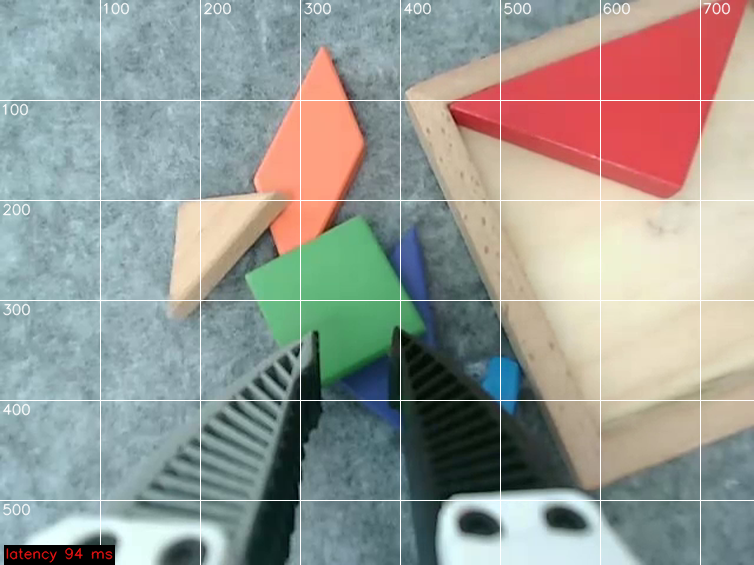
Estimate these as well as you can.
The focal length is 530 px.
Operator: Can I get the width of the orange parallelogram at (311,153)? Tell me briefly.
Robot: The orange parallelogram at (311,153): about 2.7 centimeters.
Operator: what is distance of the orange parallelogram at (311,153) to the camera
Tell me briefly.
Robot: Somewhere near 15.7 centimeters.
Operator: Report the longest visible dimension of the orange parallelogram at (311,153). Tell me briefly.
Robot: Maybe 4.9 centimeters.
